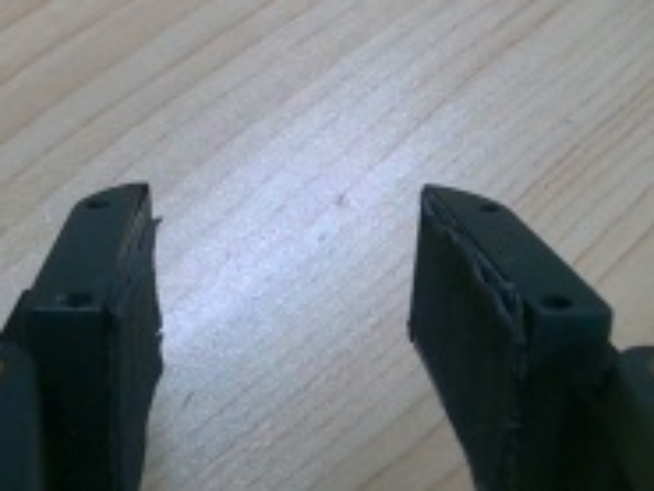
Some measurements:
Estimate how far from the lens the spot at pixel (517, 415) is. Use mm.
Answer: about 81 millimetres
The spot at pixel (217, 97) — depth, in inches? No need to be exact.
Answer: about 6 inches
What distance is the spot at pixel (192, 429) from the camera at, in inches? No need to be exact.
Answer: about 5 inches
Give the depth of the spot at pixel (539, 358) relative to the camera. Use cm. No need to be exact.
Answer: about 8 centimetres
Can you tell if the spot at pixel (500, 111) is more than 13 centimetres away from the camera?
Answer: yes
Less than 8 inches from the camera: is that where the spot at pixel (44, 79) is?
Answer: yes
